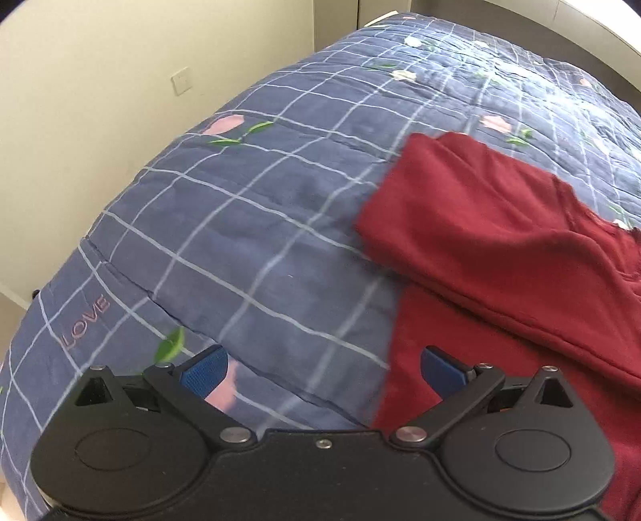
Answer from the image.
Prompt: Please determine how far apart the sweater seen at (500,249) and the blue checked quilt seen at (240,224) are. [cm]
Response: Approximately 19.4cm.

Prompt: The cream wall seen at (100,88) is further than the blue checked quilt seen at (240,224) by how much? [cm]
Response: Approximately 36.3cm.

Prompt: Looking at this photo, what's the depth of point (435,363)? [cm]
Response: Approximately 11.9cm.

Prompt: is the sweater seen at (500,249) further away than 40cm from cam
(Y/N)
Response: N.

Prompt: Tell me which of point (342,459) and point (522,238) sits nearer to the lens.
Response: Point (342,459).

